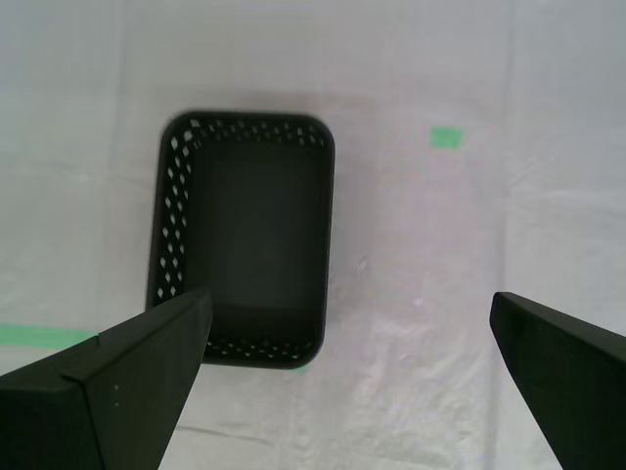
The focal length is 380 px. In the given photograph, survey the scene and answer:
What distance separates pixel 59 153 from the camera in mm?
353

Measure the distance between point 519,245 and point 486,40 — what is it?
0.188 metres

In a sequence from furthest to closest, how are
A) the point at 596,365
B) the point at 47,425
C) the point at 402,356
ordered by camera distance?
the point at 402,356
the point at 596,365
the point at 47,425

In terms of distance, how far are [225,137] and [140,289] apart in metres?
0.157

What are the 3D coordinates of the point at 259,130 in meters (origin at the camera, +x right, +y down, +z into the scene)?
(-0.051, -0.088, 0.318)

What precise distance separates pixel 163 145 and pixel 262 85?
0.367 ft

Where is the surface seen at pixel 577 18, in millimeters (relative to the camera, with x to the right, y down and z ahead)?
(233, -198, 343)

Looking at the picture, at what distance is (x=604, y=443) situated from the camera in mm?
70

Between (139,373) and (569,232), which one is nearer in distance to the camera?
(139,373)

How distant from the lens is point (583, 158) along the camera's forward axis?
1.102 ft

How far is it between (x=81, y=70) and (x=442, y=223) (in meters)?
0.365

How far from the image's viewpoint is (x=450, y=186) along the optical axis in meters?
0.339

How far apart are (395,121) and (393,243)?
0.361 ft

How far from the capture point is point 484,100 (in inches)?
13.47

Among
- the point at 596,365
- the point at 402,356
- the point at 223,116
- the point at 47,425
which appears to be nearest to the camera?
the point at 47,425

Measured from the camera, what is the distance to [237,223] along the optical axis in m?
0.342

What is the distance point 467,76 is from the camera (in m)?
0.344

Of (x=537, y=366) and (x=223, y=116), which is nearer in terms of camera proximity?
(x=537, y=366)

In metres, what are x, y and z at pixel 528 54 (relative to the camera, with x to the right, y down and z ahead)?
(0.189, -0.165, 0.343)

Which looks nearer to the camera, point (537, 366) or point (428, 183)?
point (537, 366)

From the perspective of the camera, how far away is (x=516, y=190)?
33.6 cm

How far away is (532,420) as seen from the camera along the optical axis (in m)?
0.324

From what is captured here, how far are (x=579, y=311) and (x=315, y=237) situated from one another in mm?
239
